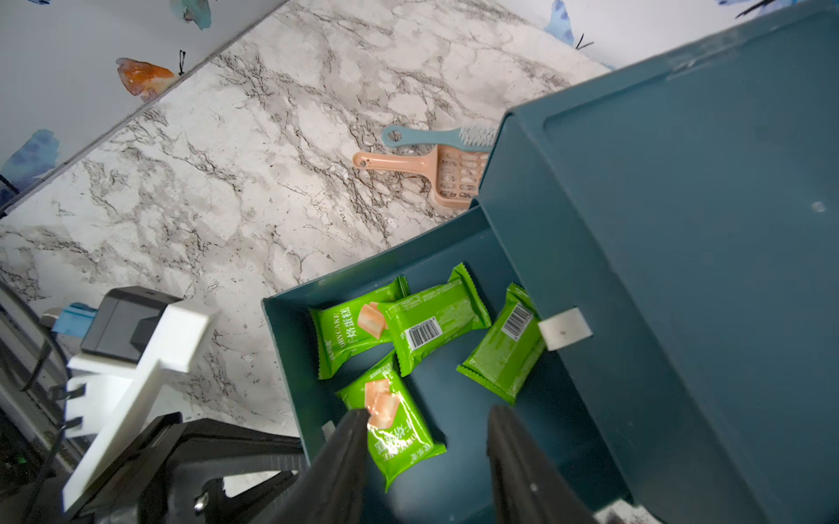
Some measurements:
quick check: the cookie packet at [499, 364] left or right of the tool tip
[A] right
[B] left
A
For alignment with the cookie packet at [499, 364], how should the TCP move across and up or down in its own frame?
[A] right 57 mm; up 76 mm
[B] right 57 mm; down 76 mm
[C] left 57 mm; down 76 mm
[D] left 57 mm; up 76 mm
B
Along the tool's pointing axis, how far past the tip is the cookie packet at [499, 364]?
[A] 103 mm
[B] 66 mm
A
